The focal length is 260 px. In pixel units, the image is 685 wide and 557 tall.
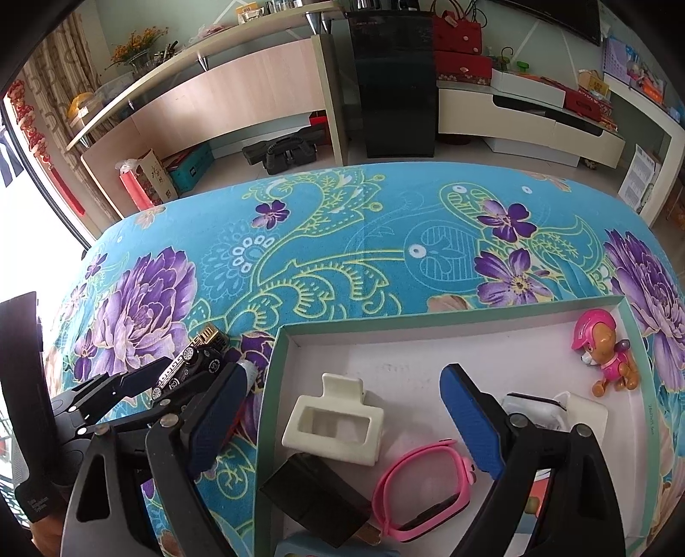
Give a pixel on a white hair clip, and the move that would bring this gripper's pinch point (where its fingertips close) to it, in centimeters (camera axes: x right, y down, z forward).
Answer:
[334,424], offset (-0.5, 3.7, 0.7)

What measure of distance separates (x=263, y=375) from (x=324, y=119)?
1.31 meters

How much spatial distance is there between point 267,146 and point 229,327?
3.709 ft

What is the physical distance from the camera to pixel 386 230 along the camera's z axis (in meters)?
0.23

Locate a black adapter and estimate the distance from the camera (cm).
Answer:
[317, 493], 9.8 cm

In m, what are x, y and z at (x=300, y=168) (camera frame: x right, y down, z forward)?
(-0.180, -0.564, 1.064)

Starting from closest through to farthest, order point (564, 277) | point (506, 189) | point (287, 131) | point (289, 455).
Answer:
point (289, 455) → point (564, 277) → point (506, 189) → point (287, 131)

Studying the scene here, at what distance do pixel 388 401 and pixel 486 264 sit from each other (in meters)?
0.14

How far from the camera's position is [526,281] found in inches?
7.19

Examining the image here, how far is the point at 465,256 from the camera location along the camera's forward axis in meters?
0.20

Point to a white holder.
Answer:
(589, 414)

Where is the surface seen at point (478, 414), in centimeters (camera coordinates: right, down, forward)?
(4.8, 4.2, 7.6)

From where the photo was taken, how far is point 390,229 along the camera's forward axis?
0.753 feet

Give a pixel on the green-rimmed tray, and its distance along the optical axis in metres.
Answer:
(274, 386), 0.152 metres

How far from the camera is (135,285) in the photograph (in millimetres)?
257

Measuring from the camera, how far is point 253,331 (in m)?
0.20

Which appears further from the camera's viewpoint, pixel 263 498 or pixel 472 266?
pixel 472 266

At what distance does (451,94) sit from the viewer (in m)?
0.79

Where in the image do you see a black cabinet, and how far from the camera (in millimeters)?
(394, 82), 776 millimeters

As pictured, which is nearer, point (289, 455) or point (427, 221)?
point (289, 455)

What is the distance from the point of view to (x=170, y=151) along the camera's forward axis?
1.17 m

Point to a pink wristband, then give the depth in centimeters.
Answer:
(420,493), 11.8 centimeters

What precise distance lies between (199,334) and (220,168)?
4.929 feet
